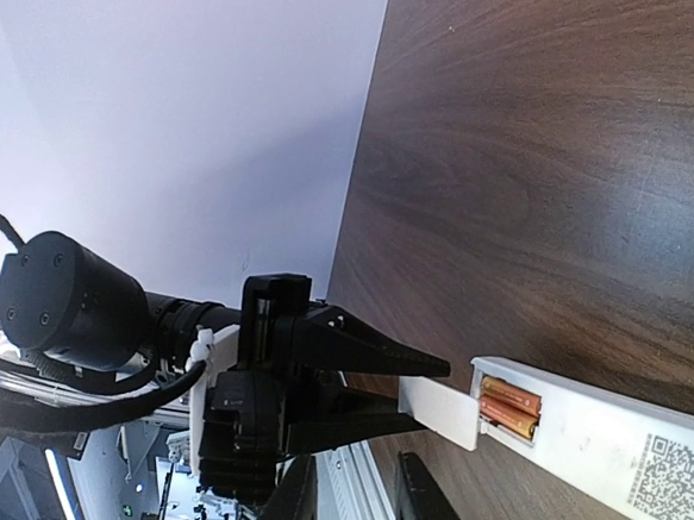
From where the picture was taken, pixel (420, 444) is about 281 millimetres away.
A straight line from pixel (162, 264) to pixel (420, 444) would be 549 millimetres long.
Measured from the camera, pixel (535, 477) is 162 millimetres away.
